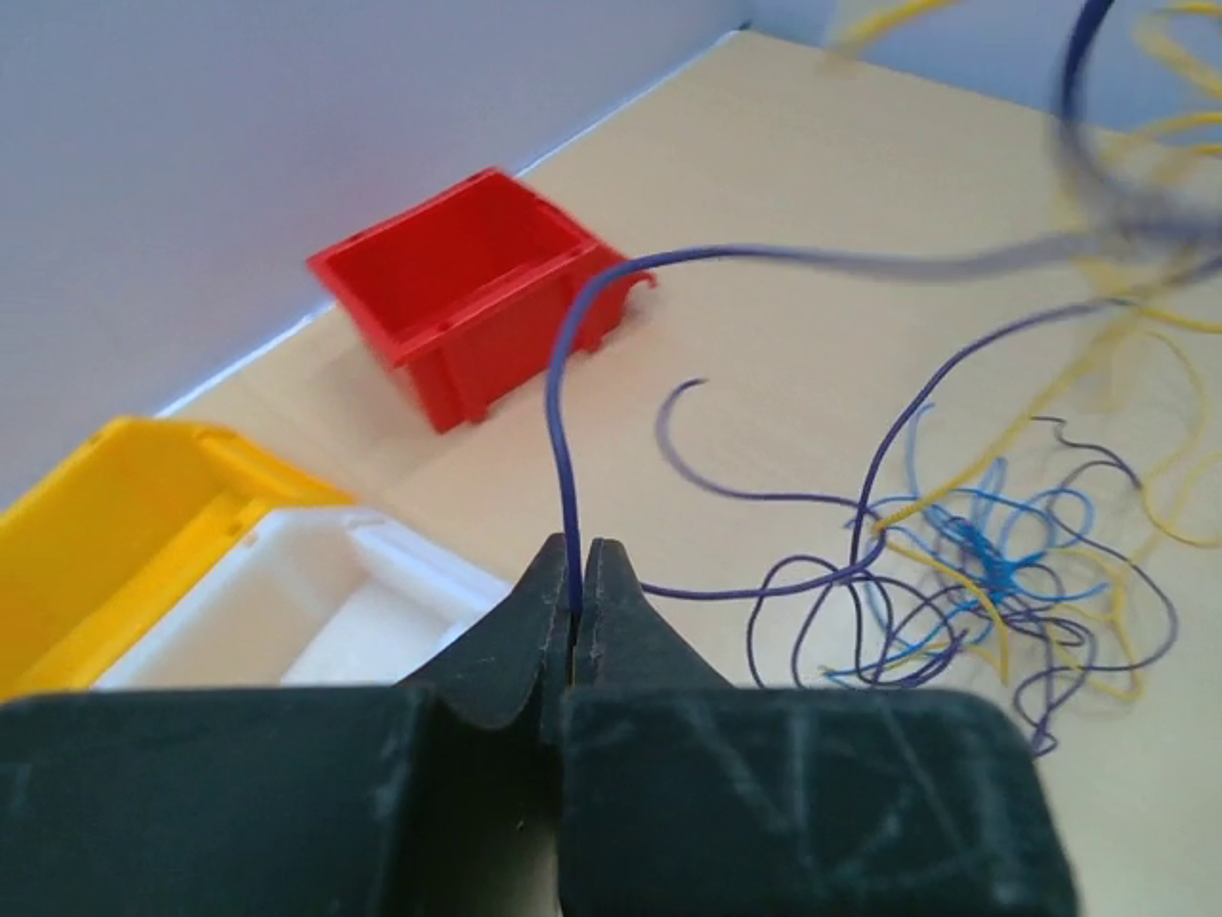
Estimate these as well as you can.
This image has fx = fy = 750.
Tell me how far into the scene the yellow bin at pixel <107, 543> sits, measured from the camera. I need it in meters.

roughly 0.393 m

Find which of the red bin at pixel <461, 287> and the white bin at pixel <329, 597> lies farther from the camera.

the red bin

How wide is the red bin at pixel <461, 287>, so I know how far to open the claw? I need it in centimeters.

roughly 12.8 cm

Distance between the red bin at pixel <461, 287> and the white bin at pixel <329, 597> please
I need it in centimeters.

roughly 24.5 cm

